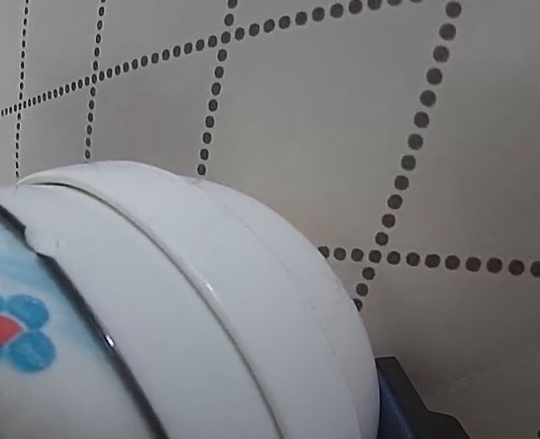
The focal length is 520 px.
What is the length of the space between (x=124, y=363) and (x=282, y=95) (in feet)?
0.256

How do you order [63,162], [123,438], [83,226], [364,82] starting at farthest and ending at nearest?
[63,162]
[364,82]
[83,226]
[123,438]

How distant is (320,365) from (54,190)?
6.0 centimetres

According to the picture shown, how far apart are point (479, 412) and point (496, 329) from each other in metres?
0.023

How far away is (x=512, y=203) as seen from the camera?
95mm

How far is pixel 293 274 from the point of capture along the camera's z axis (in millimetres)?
101

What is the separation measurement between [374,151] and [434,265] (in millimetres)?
28

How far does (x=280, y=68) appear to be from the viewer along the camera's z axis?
0.397 ft

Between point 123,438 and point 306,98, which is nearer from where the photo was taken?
point 123,438

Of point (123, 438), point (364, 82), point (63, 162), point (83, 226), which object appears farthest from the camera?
point (63, 162)

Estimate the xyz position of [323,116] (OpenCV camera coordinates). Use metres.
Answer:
(0.013, -0.024, 0.117)

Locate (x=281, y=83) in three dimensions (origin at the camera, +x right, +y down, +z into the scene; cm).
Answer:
(0.3, -3.3, 12.2)

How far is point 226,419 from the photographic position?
7.4cm

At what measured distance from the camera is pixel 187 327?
0.259 feet

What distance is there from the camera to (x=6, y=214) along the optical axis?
0.262ft

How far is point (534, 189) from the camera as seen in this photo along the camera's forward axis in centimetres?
9.2

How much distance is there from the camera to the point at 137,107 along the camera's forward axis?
15.7 centimetres

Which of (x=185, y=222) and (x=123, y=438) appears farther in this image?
(x=185, y=222)

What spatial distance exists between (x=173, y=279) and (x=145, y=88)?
88 millimetres

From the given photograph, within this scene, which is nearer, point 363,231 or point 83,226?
point 83,226

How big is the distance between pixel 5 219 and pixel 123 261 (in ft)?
0.074

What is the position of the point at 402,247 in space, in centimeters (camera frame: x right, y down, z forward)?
(3.0, 0.6, 11.3)

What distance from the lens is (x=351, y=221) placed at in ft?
0.393
